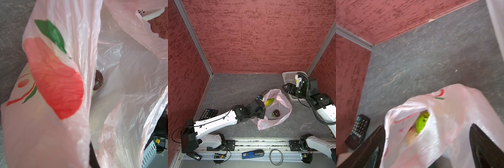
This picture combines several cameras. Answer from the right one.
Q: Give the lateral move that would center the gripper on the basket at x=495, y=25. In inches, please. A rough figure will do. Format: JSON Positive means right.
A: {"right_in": 7}
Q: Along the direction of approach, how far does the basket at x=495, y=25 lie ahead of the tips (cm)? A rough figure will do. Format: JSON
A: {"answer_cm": 24}
